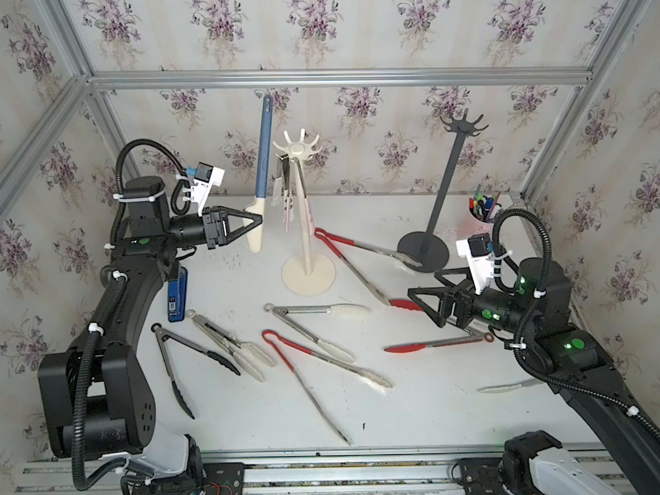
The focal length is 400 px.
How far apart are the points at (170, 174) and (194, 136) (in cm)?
16.7
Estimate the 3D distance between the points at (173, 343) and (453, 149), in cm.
75.5
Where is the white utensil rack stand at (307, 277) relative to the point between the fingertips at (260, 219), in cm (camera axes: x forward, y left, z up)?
29.8, -7.1, -13.8
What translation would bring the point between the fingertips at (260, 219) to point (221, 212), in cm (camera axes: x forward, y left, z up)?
-4.5, 6.0, 1.1
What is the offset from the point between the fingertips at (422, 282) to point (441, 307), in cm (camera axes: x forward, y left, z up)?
-8.1, -1.1, -3.0
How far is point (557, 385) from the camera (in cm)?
53.4
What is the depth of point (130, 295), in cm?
52.2
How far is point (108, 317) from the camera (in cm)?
48.6
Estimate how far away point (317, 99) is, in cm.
104.8
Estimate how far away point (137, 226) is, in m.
0.65
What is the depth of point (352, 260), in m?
1.08
